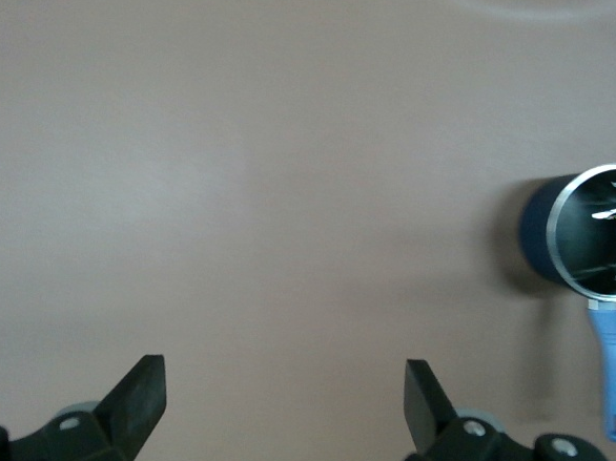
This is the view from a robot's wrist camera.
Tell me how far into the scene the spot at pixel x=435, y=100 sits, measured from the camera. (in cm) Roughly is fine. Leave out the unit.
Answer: 57
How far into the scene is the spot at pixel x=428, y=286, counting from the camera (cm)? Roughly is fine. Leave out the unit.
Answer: 58
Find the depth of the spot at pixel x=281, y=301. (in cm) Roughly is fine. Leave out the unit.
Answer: 58
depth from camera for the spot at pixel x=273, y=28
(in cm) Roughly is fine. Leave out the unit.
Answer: 56
